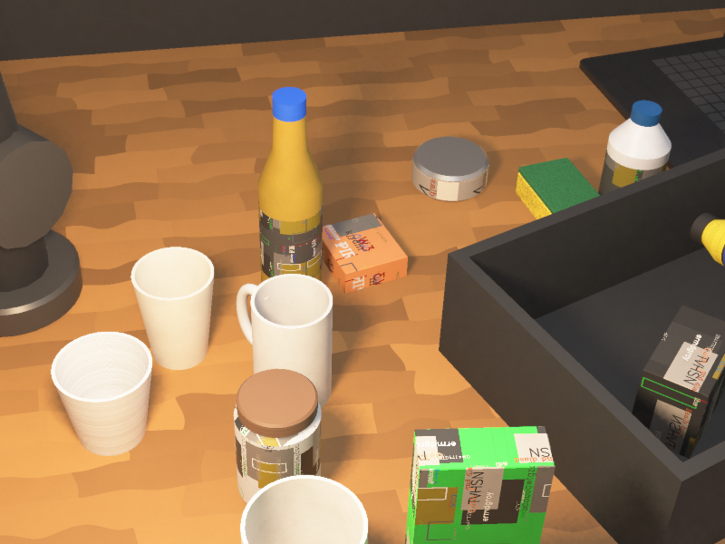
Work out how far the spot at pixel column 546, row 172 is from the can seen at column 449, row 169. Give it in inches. The estimated distance from the can seen at column 449, row 169 to the spot at pixel column 546, row 172 is 4.1 inches.
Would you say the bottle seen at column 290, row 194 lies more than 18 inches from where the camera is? yes
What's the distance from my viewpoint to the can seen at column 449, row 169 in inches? The range from the camera to the can seen at column 449, row 169 is 51.6 inches.
